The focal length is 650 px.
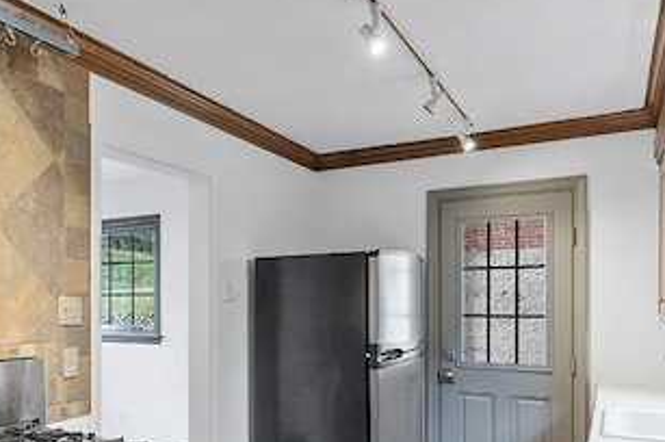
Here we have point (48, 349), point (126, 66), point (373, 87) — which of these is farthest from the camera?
point (373, 87)

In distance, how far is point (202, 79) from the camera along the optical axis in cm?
308

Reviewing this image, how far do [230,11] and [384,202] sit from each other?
89.8 inches

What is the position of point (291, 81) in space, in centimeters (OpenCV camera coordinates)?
(-21, -64, 316)

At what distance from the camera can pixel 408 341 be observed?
12.4 feet

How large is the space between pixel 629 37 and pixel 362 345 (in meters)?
1.78

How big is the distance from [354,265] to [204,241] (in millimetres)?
808

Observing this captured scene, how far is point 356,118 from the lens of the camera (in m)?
3.80

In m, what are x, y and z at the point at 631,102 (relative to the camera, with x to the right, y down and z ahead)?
(1.53, -0.58, 3.69)

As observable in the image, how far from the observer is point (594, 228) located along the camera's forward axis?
3941mm

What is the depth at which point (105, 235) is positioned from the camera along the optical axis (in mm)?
5356

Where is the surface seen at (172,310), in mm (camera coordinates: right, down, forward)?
(-1306, 733, 5075)

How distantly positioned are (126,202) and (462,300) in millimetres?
2865

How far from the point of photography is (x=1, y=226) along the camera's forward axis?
2171 mm

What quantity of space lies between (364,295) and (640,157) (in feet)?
5.75

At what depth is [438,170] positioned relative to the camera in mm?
4353

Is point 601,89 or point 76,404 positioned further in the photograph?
point 601,89

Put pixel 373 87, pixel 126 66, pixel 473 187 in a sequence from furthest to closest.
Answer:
pixel 473 187 > pixel 373 87 > pixel 126 66

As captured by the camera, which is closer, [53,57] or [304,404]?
[53,57]

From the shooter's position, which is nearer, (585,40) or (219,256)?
(585,40)

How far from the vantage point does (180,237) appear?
5076mm

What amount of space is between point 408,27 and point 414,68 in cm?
45

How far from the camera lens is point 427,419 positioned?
4.17 metres
